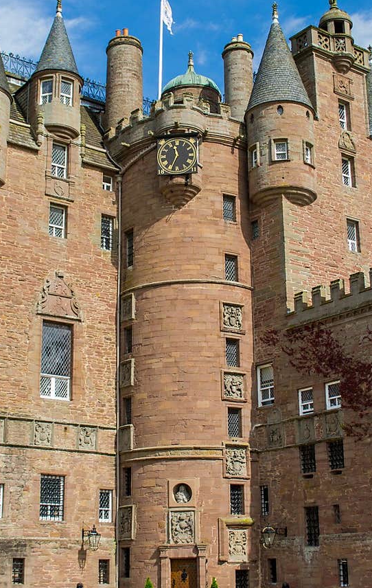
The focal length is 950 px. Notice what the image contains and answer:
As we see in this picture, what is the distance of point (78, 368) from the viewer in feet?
118

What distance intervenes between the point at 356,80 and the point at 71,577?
2400cm

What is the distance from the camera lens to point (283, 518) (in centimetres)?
3360

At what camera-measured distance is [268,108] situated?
1491 inches

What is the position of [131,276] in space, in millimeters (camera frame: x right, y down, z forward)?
(-2172, -697, 37815)

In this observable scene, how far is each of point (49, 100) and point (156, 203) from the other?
6.01 m

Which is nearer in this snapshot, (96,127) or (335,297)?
(335,297)

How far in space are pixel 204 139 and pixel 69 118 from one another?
5496 millimetres

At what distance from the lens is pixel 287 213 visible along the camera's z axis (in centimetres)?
3693

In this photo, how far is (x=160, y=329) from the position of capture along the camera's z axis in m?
36.2

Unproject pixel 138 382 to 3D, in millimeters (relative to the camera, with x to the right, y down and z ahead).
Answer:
(-1786, 3345, 36114)

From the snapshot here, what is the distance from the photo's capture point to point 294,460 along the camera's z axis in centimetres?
3369

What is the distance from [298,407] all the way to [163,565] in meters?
7.31

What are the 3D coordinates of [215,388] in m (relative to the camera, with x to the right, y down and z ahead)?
(1.07, 3.47, 35.16)

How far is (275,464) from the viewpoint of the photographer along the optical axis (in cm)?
3452

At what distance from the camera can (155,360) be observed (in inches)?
1411

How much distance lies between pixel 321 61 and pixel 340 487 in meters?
18.5

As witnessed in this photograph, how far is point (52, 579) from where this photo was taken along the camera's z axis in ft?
108

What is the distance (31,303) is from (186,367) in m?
6.20

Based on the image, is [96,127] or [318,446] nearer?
[318,446]
